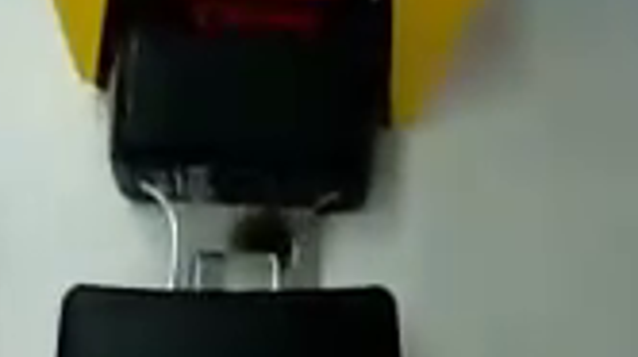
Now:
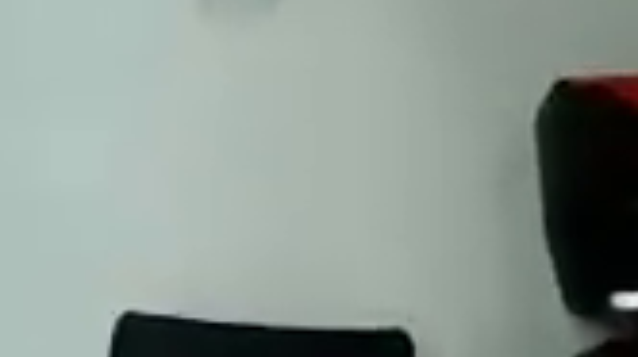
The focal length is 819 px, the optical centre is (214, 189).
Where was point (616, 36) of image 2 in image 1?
hidden
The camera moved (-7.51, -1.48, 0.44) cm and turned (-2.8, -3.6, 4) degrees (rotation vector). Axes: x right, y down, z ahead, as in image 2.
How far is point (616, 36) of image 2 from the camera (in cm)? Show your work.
In image 1: hidden, so can't triangulate
Depth by eye ≈ 18.1 cm
